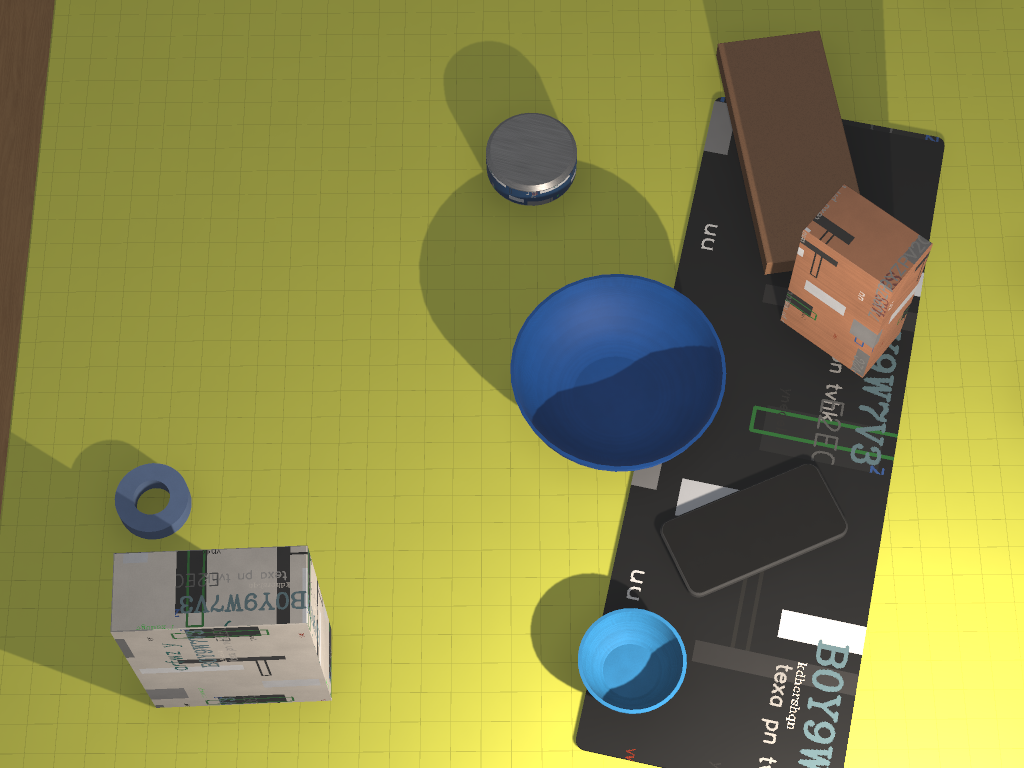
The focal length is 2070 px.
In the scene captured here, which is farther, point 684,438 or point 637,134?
point 637,134

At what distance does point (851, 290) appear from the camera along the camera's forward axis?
69.01 inches

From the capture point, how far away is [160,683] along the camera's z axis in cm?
168.0

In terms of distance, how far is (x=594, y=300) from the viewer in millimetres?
1859

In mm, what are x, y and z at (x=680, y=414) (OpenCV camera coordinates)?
(149, 27, 1836)

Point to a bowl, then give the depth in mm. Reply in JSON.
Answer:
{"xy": [618, 372], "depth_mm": 1863}

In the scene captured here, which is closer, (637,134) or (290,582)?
(290,582)

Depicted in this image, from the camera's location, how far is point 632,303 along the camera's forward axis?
1.861 meters

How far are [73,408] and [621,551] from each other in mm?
508

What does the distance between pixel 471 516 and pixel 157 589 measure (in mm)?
342

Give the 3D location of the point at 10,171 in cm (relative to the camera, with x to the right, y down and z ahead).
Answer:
(-70.7, -30.0, 292.2)

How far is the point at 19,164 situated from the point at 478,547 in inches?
54.44

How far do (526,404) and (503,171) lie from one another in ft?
0.783

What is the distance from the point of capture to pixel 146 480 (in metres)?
1.810

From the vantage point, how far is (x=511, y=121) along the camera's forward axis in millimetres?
1939

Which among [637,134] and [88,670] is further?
[637,134]

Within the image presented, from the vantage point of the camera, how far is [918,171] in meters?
1.951

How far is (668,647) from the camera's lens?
1.743 meters
